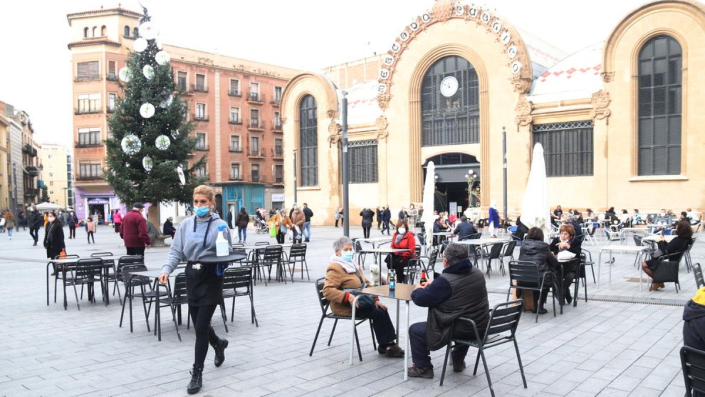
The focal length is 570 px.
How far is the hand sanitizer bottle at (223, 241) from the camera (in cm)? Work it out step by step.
Edge pixels: (221, 225), (223, 256)
Physical span ≈ 31.2 cm
Span in the image = √((223 − 221)² + (256 − 225)²) = 31 px
Depth = focal length × physical span / span in the image = 570 × 31.2 / 31 = 573.7 cm
